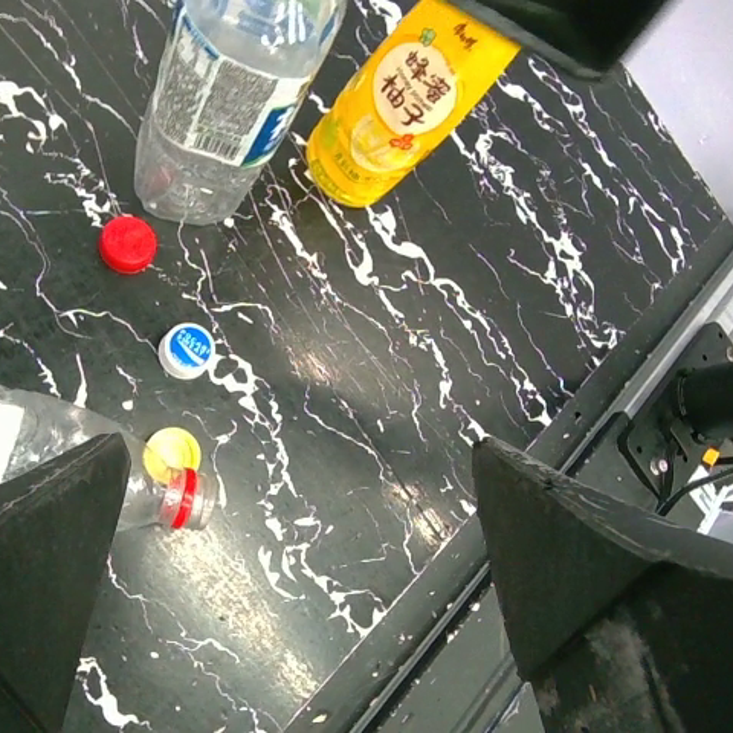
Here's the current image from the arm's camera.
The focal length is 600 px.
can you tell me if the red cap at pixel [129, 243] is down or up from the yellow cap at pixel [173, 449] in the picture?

up

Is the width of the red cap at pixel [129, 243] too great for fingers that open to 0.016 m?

yep

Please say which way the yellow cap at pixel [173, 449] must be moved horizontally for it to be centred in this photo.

right

